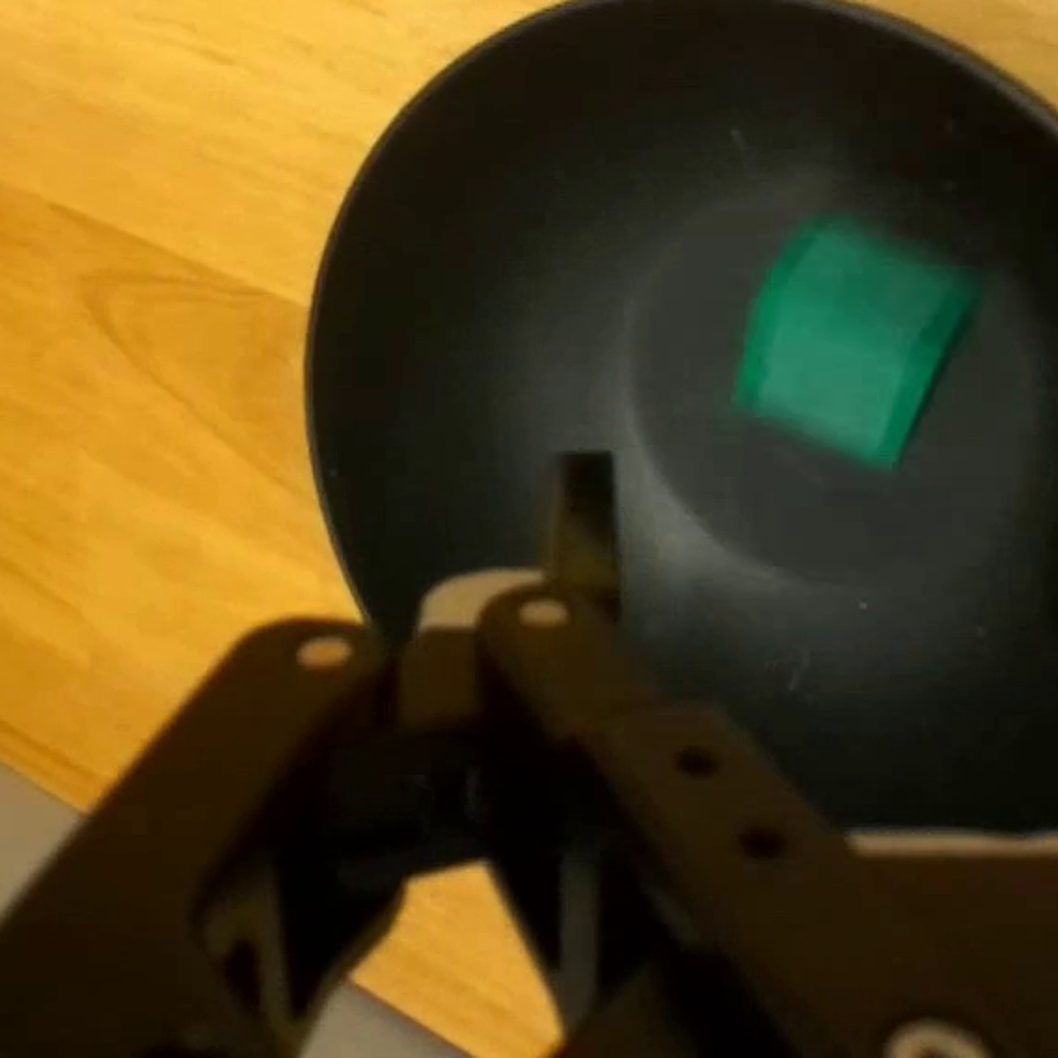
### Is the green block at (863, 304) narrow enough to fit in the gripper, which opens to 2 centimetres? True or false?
false

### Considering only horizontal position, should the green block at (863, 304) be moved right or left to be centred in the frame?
left

